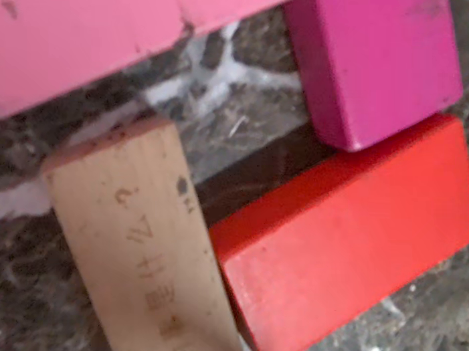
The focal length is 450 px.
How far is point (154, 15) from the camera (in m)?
0.075
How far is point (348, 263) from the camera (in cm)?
9.8
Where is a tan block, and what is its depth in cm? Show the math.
Position in the image: (146, 277)
Endpoints: (103, 329), (225, 289)
Span in pixels = √((225 − 103)² + (329 − 289)²) = 128 px
Physical span ≈ 2.5 cm
Distance from the camera = focal length × physical span ÷ span in pixels = 450 × 2.5 ÷ 128 = 8.8 cm
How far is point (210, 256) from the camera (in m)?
0.089
